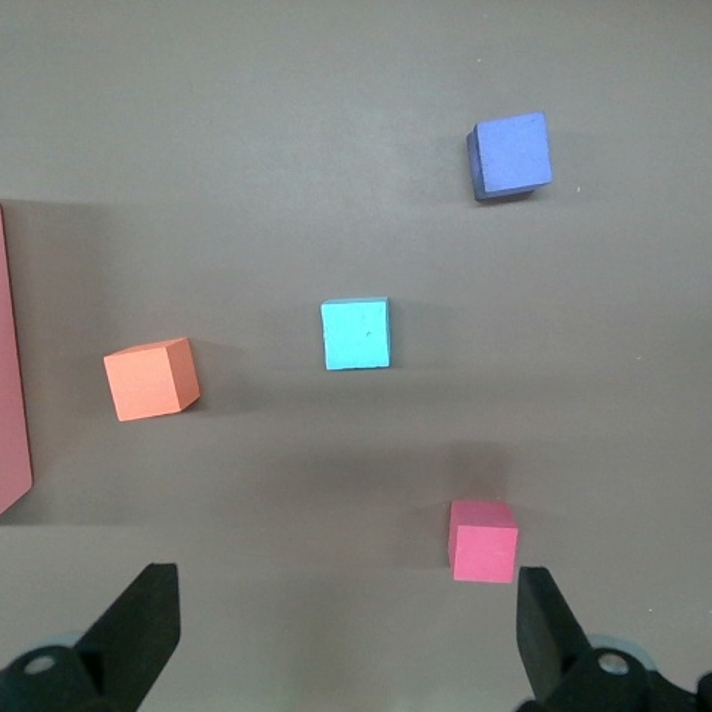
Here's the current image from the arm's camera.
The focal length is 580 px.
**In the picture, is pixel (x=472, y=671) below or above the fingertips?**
below

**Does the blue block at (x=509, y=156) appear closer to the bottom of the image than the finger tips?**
no

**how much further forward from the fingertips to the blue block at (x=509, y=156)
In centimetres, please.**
34.4 cm

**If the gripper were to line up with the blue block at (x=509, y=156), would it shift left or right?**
right

